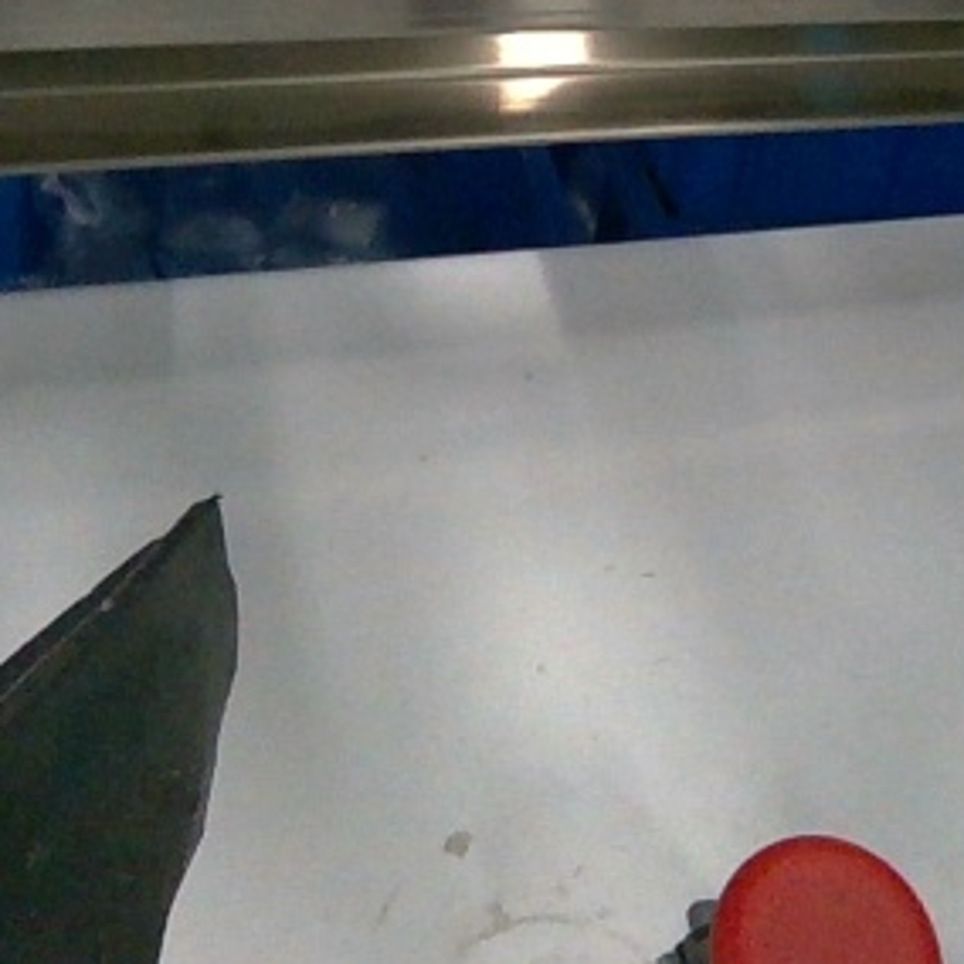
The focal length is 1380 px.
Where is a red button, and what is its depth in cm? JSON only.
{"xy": [823, 941], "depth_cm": 21.6}
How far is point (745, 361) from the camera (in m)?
0.400
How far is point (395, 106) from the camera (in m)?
0.324
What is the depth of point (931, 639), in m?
0.347
